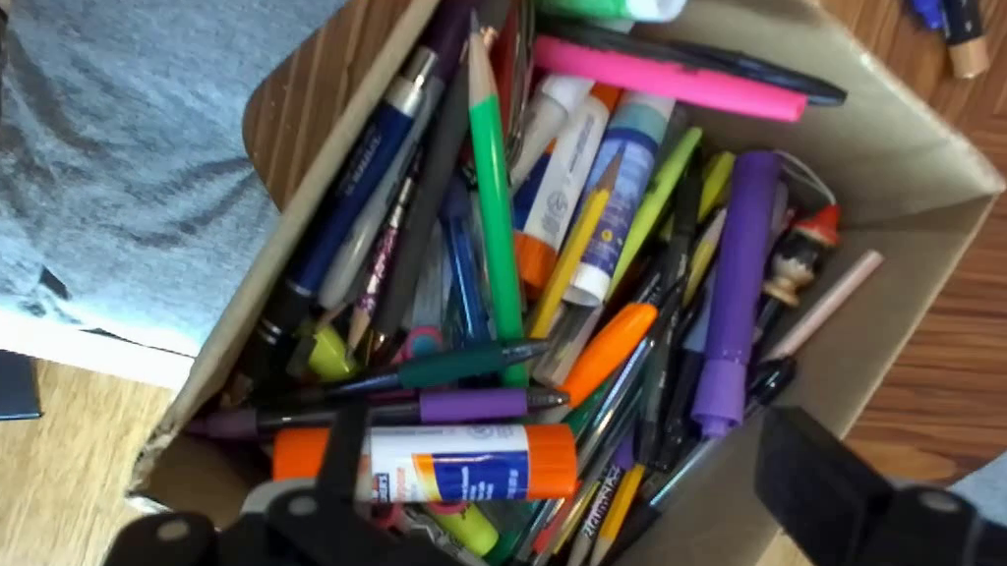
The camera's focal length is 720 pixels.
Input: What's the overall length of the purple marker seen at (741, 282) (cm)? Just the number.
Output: 12
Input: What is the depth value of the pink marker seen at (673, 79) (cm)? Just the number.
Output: 23
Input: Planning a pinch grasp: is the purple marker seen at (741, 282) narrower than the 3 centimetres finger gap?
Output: yes
